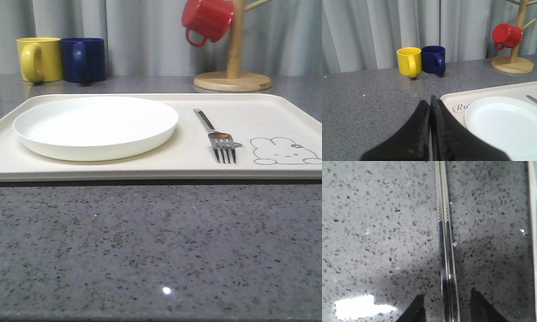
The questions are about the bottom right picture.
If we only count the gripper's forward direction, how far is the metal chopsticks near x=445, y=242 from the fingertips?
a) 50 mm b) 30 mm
b)
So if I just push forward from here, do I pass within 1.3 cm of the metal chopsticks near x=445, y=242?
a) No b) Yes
a)
